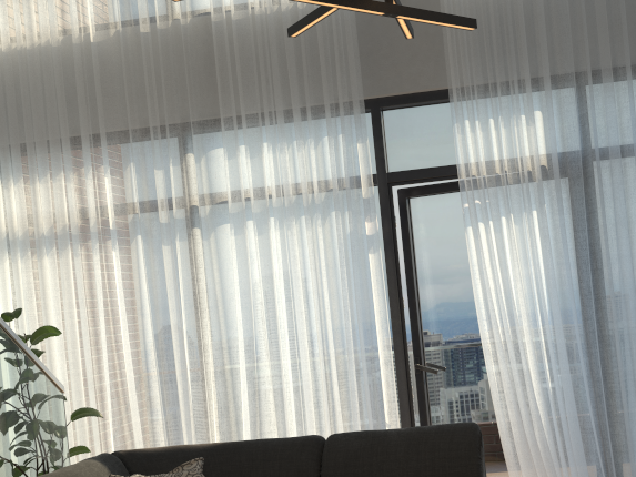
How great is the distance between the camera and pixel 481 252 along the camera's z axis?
532 cm

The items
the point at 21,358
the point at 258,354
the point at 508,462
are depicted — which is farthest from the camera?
the point at 258,354

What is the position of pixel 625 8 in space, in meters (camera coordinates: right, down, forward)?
(1.67, -1.25, 5.32)

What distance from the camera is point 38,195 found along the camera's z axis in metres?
6.02

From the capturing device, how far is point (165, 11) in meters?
5.90

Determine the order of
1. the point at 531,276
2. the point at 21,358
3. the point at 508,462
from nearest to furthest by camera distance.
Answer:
the point at 21,358 → the point at 508,462 → the point at 531,276

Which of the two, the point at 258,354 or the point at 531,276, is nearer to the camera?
the point at 531,276

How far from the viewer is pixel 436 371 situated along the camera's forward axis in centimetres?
579

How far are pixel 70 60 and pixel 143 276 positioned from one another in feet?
4.51

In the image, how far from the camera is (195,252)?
5.91 metres

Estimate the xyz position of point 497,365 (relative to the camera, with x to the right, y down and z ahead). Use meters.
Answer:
(0.97, 0.68, 5.23)

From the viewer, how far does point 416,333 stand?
19.4 feet

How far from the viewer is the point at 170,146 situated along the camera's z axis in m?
5.85

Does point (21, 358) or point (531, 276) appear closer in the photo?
point (21, 358)

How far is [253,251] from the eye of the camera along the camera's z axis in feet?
19.2

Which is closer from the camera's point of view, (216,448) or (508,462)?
(216,448)

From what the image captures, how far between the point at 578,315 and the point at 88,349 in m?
2.84

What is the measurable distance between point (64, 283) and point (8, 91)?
1191 millimetres

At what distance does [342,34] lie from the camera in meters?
5.77

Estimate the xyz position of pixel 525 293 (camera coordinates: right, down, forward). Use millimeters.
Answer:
(1134, 298, 5306)

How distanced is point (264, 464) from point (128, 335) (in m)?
2.09

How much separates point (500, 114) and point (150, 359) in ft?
8.23

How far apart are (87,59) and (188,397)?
6.91ft
